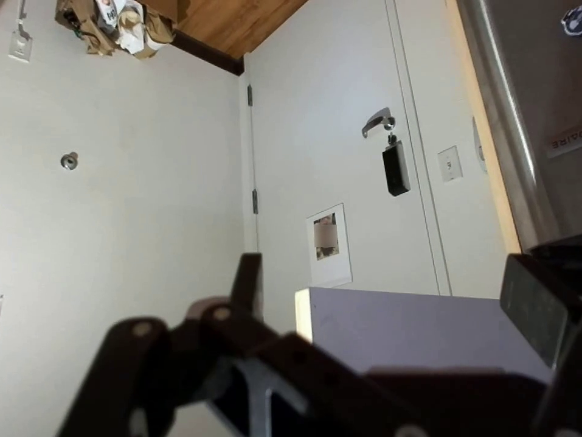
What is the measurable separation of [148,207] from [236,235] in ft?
1.599

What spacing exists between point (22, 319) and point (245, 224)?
1.108 metres

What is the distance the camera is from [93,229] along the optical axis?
1.913 meters

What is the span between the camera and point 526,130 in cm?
51.7

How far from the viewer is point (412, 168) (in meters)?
1.626

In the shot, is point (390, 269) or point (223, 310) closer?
point (223, 310)

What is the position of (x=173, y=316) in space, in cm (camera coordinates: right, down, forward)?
(-52.4, 44.0, 200.3)

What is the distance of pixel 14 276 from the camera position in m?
1.680

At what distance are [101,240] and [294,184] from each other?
89.6 cm

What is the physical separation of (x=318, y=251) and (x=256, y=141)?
2.869 ft

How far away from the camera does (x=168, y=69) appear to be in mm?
2450

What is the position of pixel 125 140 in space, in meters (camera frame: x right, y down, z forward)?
(-0.787, -0.369, 2.139)

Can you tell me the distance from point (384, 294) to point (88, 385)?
29.7cm

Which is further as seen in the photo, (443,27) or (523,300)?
(443,27)

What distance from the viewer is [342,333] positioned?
1.047ft

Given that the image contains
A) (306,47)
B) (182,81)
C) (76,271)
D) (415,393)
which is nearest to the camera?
(415,393)

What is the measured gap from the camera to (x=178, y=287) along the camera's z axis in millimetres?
2063

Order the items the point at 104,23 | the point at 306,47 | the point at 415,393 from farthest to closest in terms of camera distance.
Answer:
the point at 306,47 > the point at 104,23 > the point at 415,393

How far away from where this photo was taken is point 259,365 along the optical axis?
0.091 metres

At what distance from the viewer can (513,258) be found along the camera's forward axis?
15.4 centimetres

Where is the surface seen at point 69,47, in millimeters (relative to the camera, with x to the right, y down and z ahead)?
(-1037, -798, 2107)

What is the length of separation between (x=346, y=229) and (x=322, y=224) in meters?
0.155

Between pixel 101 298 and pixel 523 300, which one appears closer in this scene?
pixel 523 300
